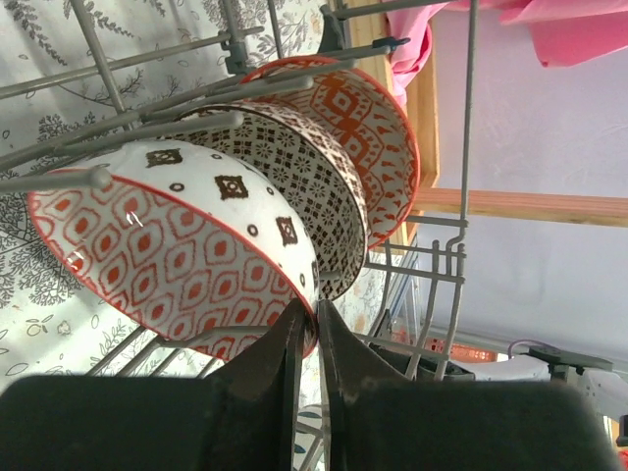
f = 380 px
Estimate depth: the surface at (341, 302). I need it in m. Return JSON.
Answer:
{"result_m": 0.506}
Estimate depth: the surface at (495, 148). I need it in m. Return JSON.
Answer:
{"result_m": 0.633}
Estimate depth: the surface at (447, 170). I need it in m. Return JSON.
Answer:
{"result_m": 0.696}
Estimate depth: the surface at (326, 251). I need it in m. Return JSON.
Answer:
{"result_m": 0.189}
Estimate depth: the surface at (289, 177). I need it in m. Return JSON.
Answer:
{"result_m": 0.175}
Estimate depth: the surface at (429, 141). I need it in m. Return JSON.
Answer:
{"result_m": 0.663}
